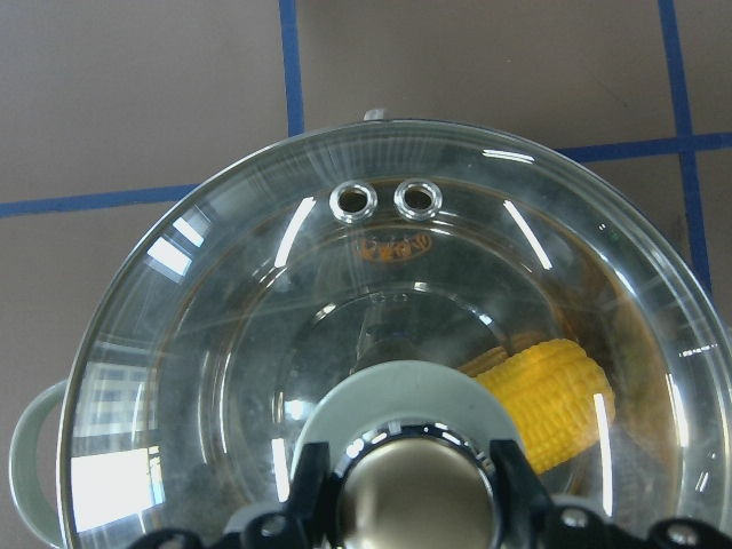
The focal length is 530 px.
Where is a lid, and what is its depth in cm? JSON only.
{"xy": [357, 246], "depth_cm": 23.0}
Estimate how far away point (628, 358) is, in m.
0.212
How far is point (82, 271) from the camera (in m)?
0.333
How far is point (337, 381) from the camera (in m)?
0.240
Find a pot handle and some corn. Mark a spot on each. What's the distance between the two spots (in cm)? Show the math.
Pot handle: pixel (34, 508), depth ≈ 20.4 cm
Corn: pixel (547, 386), depth ≈ 22.8 cm
Difference in the image plane ≈ 21.1 cm
Depth difference = 22.8 − 20.4 = 2.4 cm
Total distance = √(difference in the image plane² + depth difference²) = √(21.1² + 2.4²) = 21.2 cm
